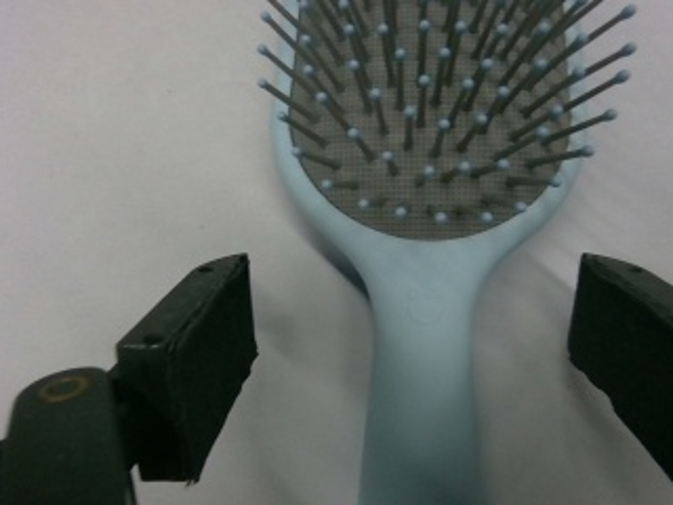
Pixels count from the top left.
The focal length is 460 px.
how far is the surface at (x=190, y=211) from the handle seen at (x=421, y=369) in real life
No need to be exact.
Just about 7 centimeters.
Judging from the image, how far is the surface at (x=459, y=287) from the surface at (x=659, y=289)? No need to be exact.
About 3 centimeters apart.
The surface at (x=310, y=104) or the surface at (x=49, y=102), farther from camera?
My answer is the surface at (x=49, y=102).
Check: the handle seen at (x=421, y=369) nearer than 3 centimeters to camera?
No.
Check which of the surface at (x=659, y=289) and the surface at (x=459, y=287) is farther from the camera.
The surface at (x=459, y=287), by depth.
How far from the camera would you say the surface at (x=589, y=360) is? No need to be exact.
Roughly 8 centimeters from the viewpoint.
